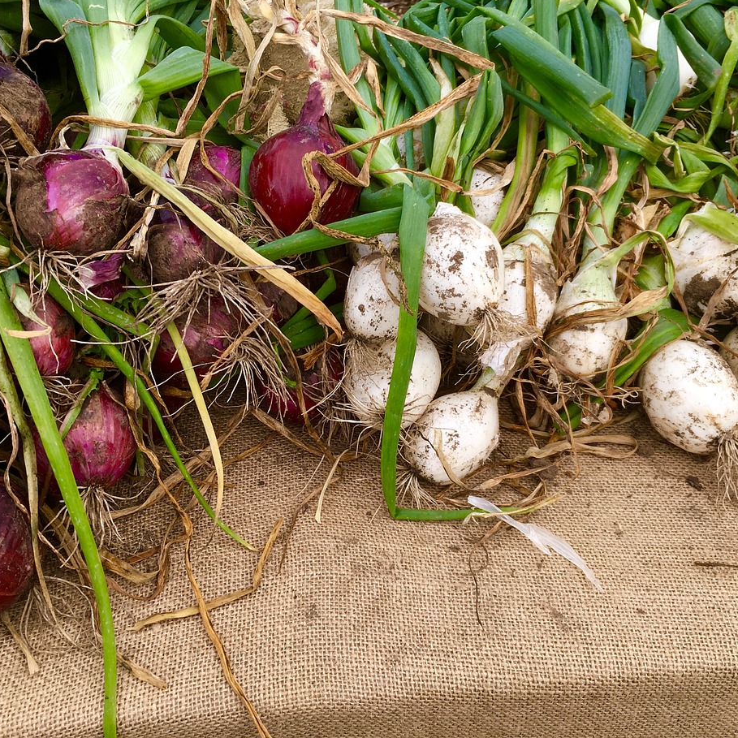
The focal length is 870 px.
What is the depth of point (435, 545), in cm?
49.9
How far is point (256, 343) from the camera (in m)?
0.48
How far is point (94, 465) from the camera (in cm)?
47.0
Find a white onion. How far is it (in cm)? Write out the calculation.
Location: (459, 267)
Edges: (453, 206), (463, 325)
Span in the image = sqrt((463 - 453)^2 + (325 - 206)^2) = 119 px
Actual span: about 6.6 cm
Distance from the camera = focal length * actual span / span in the image = 870 * 6.6 / 119 = 48.3 cm
